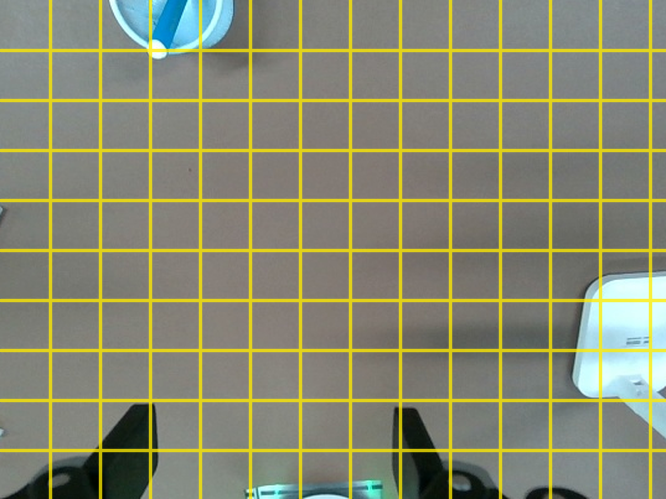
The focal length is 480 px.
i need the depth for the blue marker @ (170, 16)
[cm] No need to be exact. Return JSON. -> {"estimate_cm": 39}
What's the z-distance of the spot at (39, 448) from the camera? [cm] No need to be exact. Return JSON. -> {"estimate_cm": 64}
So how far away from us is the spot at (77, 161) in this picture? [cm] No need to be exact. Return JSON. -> {"estimate_cm": 50}
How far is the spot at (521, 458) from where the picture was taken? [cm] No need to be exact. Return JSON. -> {"estimate_cm": 68}
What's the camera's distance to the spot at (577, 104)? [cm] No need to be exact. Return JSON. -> {"estimate_cm": 51}
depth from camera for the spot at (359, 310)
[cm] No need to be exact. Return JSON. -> {"estimate_cm": 59}
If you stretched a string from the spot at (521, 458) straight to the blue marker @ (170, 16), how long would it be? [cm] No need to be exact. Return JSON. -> {"estimate_cm": 70}
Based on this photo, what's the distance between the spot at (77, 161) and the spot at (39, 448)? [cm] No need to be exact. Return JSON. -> {"estimate_cm": 42}
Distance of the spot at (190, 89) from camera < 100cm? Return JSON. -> {"estimate": true}
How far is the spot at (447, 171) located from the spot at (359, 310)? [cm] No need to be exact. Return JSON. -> {"estimate_cm": 19}
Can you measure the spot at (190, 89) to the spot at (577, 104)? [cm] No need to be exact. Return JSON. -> {"estimate_cm": 40}
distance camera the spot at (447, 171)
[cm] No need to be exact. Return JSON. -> {"estimate_cm": 53}
